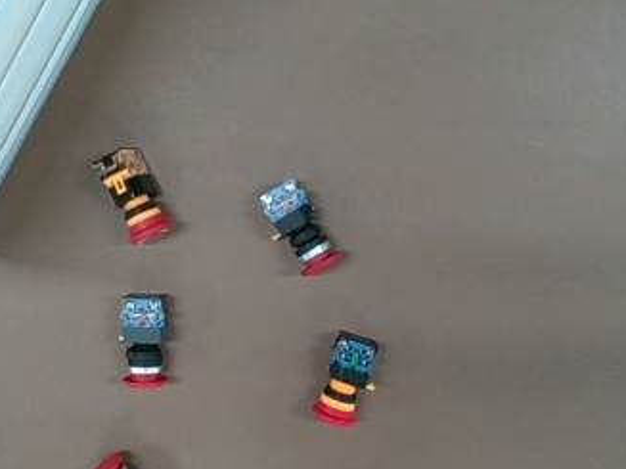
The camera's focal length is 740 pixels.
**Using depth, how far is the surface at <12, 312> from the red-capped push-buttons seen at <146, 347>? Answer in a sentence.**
The 3D distance between the surface at <12, 312> and the red-capped push-buttons seen at <146, 347> comes to 128 mm.

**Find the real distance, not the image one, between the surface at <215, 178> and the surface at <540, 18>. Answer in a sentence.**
Between the surface at <215, 178> and the surface at <540, 18>, the distance is 298 mm.

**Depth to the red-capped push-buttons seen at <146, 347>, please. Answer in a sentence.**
The picture puts the red-capped push-buttons seen at <146, 347> at a depth of 618 mm.

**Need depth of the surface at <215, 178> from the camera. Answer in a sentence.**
The surface at <215, 178> has a depth from the camera of 630 mm.

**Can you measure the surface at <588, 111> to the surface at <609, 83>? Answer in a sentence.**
Between the surface at <588, 111> and the surface at <609, 83>, the distance is 28 mm.

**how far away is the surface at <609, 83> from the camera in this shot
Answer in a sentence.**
Along the camera's viewing axis, the surface at <609, 83> is 629 mm out.

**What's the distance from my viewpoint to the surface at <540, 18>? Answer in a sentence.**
From where the picture was taken, the surface at <540, 18> is about 623 mm away.

